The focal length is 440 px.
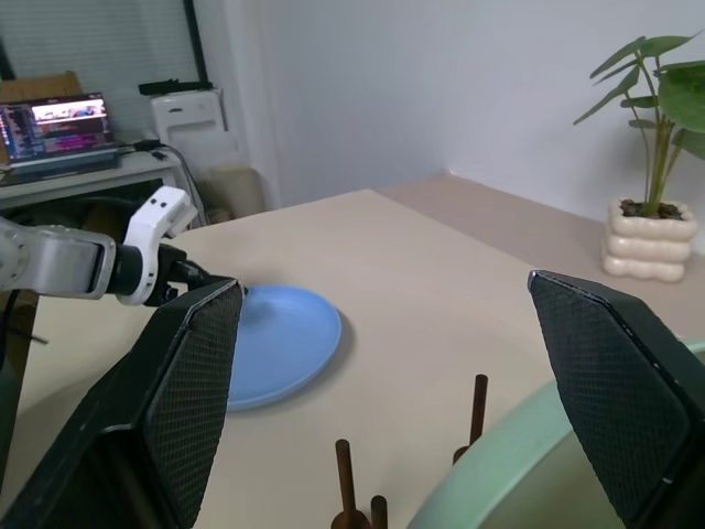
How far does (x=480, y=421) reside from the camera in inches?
11.21

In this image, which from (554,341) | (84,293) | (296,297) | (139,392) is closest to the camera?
(139,392)

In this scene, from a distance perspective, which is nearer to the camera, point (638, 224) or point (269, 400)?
point (269, 400)

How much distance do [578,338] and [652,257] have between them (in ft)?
1.792

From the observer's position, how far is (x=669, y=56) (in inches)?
21.50

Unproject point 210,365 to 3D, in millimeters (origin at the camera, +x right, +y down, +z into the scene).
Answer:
(-25, 18, 79)

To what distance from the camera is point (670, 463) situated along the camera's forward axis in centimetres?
6.0

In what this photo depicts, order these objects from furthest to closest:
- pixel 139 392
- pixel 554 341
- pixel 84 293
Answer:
1. pixel 84 293
2. pixel 554 341
3. pixel 139 392

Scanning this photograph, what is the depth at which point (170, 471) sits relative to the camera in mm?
63

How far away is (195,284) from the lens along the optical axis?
1.453ft

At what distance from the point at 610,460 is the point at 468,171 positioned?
0.877 metres

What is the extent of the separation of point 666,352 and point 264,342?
419mm

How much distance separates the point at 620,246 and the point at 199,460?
1.925 ft

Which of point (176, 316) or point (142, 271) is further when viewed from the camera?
point (142, 271)

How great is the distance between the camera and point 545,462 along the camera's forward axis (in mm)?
98

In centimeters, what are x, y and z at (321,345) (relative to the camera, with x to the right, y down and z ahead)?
(-2.6, 8.1, 44.0)

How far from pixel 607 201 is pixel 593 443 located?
69.7cm

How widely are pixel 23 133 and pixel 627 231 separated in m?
1.763

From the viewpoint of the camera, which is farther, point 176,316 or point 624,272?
point 624,272

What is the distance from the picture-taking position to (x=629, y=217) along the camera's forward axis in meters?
0.522

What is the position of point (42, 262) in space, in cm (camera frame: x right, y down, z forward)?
(-24.1, -0.2, 34.0)

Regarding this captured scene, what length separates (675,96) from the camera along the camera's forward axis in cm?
45.0

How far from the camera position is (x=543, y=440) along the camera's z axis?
0.099 metres
